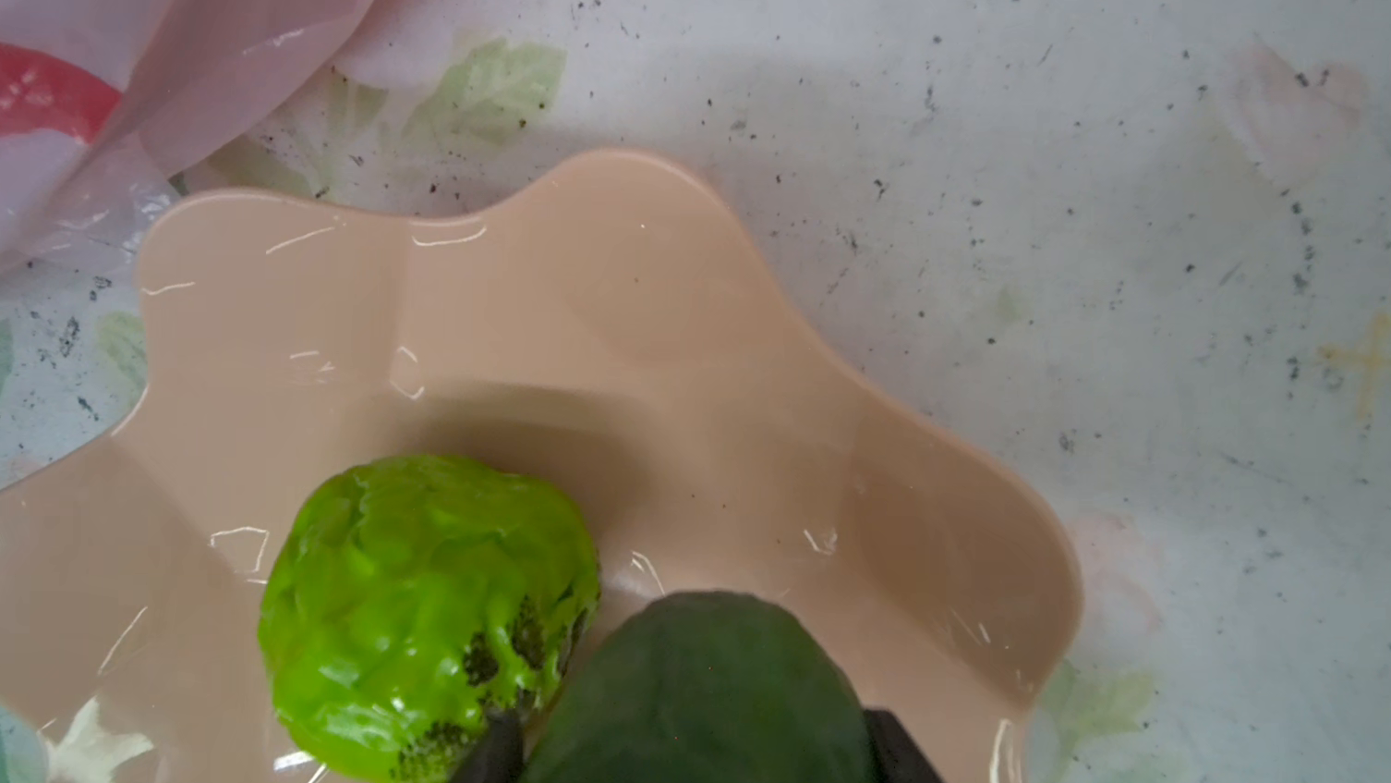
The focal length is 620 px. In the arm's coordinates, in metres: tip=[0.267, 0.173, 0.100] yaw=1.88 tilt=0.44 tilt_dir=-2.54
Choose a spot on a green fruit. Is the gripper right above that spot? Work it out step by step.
Green fruit: at (429, 605)
Spot straight below the gripper: (723, 571)
Gap right in the image ≈ -0.056 m
Gap up in the image ≈ 0.008 m (measured parallel to the ground, though from here the point appears below the landing spot)
Image right, in the arm's axes = (cos(yaw), sin(yaw)) = (cos(1.88), sin(1.88)) = (-0.304, 0.953)
Image up, in the arm's axes = (-sin(yaw), cos(yaw)) = (-0.953, -0.304)
Move = gap right × image right + gap up × image up = -0.056 × (-0.304, 0.953) + 0.008 × (-0.953, -0.304) = (0.009, -0.056) m
Goal = tip + move = (0.267, 0.173) + (0.009, -0.056) = (0.276, 0.117) m
Length of the move = √(0.009² + (-0.056)²) = 0.057 m
Lined up (within 0.02 m)? 0.057 ≥ 0.02, so no
